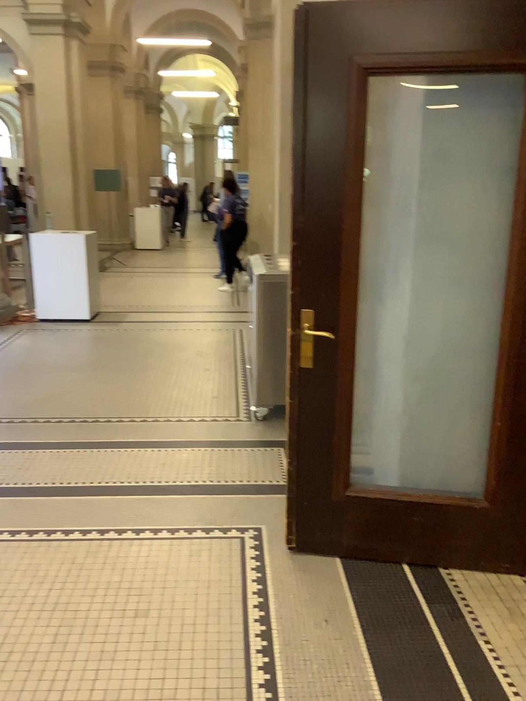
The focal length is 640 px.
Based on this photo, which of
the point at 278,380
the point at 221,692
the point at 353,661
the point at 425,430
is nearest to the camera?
the point at 221,692

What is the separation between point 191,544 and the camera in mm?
2834

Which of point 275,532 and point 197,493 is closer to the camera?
point 275,532

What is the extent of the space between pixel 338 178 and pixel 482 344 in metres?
0.92

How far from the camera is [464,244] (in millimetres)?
2582

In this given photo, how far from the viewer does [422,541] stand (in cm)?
270

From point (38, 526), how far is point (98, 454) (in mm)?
816

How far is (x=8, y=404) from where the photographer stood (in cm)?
456

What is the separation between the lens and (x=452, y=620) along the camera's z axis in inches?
92.9

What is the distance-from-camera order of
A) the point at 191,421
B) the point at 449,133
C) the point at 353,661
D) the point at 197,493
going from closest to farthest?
the point at 353,661, the point at 449,133, the point at 197,493, the point at 191,421

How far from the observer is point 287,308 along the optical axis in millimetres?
2608

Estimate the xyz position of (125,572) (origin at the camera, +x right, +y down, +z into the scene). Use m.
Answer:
(-0.57, 0.91, 2.63)

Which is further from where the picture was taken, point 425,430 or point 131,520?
point 131,520

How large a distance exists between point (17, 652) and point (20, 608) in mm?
237

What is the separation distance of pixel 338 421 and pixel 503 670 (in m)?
1.02

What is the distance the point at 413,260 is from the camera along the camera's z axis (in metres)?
2.63

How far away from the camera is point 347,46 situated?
7.43ft

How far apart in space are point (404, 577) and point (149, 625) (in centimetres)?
103

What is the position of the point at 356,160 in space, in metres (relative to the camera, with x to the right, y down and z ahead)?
(0.34, -0.69, 2.35)

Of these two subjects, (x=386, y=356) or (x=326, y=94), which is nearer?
(x=326, y=94)

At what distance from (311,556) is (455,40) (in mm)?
2077

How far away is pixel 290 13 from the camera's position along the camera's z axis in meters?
2.31

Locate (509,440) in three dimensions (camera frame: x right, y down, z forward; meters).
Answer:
(0.96, 0.35, 2.52)
